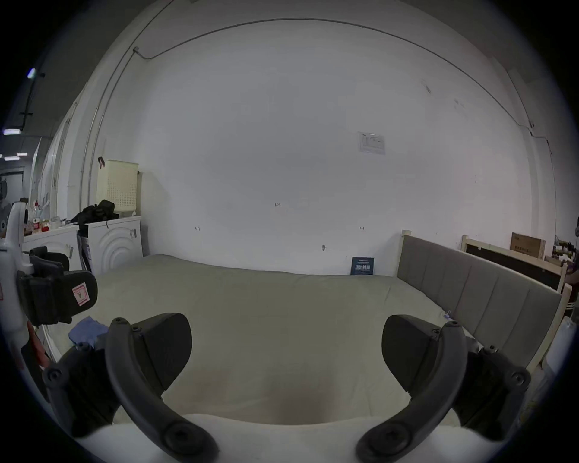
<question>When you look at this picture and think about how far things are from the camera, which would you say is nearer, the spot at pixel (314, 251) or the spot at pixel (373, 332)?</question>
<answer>The spot at pixel (373, 332).</answer>
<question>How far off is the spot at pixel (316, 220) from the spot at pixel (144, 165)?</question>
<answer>1673 mm.</answer>
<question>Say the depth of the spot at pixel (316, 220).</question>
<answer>1164 mm.</answer>
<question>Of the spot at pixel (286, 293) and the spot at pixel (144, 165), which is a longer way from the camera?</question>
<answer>The spot at pixel (144, 165).</answer>
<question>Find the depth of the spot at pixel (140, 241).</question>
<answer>1136 mm.</answer>
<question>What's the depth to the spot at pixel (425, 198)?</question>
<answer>1085 mm.</answer>
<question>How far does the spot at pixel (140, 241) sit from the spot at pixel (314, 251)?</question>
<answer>1494 mm.</answer>
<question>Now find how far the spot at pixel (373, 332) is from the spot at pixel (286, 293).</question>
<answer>469 mm.</answer>
